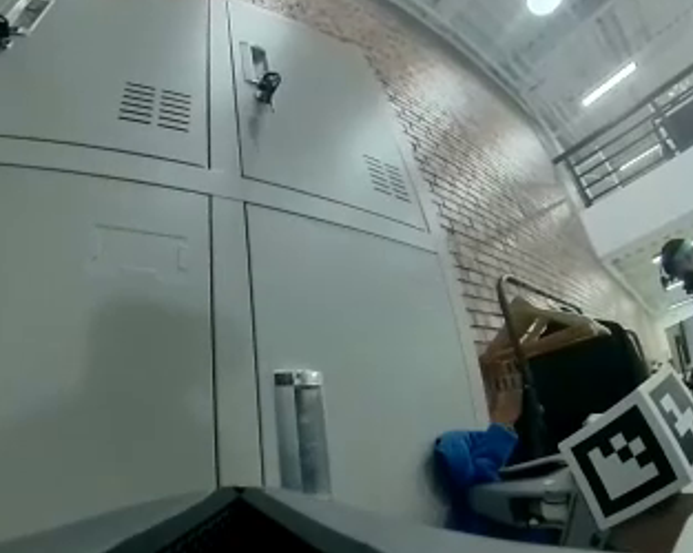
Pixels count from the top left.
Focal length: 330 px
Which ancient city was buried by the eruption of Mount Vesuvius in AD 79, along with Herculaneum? Pompeii
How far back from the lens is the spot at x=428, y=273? 415 millimetres.
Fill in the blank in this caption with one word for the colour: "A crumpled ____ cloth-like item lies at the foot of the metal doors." Blue
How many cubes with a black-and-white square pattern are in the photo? There is one cube with a black-and-white pattern.
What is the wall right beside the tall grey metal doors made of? The wall next to the grey metal doors is made of brick.
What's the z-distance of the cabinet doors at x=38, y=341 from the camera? 135 millimetres.
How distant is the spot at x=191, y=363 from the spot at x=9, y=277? 132 millimetres.
